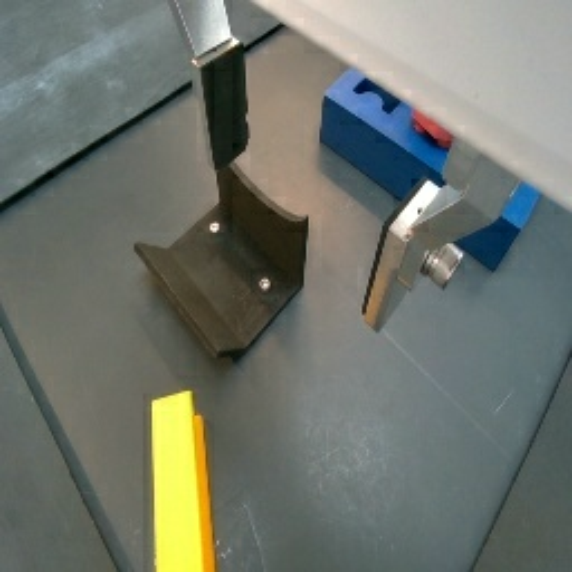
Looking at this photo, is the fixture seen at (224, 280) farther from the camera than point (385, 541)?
Yep
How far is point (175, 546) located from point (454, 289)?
Around 0.30 m
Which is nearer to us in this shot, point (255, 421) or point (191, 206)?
Point (255, 421)
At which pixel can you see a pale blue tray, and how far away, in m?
I can't answer that: there isn't a pale blue tray in the photo.
